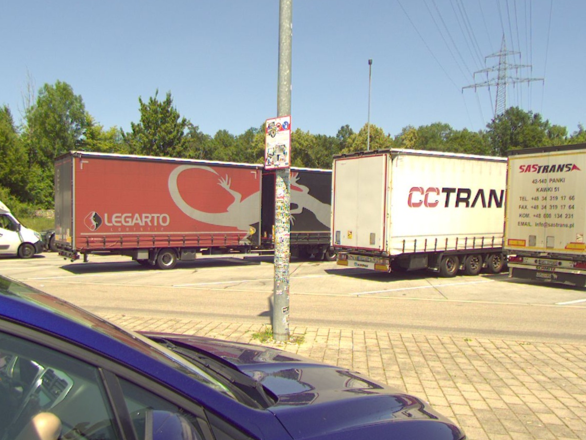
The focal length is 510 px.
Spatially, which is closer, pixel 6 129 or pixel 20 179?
pixel 20 179

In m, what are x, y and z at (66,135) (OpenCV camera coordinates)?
(-17.72, -6.44, 38.35)

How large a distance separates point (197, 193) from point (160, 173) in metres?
1.69

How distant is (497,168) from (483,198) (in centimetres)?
128

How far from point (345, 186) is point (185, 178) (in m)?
5.95

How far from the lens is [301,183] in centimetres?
2262

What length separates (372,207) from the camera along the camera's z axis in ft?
55.1

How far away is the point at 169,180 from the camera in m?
18.6

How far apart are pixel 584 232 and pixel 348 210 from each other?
651 cm

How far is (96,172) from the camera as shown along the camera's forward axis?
16820mm

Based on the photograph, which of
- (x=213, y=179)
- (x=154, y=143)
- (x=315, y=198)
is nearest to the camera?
(x=213, y=179)

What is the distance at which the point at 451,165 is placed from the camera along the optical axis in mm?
18380

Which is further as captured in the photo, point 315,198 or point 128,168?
point 315,198

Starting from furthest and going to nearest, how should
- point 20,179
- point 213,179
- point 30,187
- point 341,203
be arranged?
point 30,187
point 20,179
point 213,179
point 341,203

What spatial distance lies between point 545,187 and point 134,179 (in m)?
13.1

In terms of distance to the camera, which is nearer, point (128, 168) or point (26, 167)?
point (128, 168)

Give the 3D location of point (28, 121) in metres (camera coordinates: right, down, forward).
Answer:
(-21.13, -7.65, 38.62)

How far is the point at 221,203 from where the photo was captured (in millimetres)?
20134

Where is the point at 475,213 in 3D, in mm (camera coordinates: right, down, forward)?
(6307, -202, 19302)

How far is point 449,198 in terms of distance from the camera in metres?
18.4

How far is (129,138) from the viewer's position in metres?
44.0

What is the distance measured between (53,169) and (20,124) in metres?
29.8

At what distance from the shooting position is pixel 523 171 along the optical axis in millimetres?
17128
